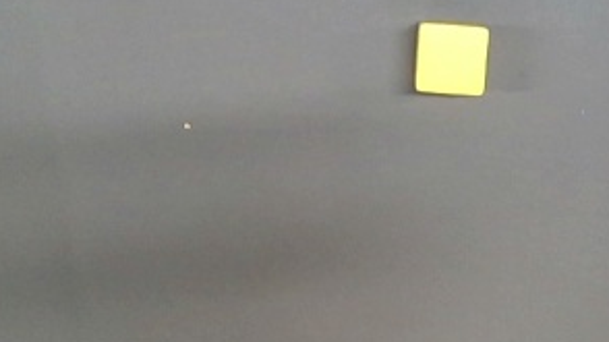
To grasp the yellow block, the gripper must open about 5 cm.
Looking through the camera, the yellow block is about 57 cm away.
